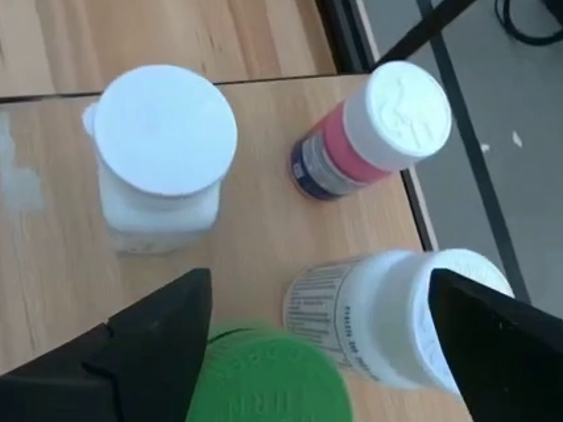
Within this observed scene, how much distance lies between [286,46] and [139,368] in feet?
0.867

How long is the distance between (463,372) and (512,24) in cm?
197.1

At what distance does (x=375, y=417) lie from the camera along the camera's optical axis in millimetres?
210

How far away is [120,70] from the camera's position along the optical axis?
247 millimetres

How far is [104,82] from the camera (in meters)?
0.243

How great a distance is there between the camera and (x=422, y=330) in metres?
0.123

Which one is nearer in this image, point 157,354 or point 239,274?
point 157,354

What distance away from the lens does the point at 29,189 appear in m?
0.178

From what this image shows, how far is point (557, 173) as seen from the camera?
157.8 cm

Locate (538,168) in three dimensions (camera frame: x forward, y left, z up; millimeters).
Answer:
(1546, -945, 157)

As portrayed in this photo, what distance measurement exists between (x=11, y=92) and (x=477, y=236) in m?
1.405

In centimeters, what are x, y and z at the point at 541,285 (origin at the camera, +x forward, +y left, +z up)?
(142.7, -88.1, -25.3)

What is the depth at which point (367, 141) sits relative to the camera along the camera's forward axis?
160 millimetres

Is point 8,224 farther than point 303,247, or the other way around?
point 303,247

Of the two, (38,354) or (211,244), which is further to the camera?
(211,244)

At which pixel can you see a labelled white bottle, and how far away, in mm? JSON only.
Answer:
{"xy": [396, 321], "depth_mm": 129}

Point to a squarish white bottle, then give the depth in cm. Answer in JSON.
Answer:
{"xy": [160, 156], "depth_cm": 11.6}

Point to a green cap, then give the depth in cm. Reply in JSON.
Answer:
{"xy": [266, 387], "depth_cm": 9.9}

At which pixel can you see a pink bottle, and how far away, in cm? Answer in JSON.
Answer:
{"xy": [375, 128], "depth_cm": 15.4}

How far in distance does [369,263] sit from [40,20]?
0.738 feet

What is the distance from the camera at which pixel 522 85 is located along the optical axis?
5.299ft
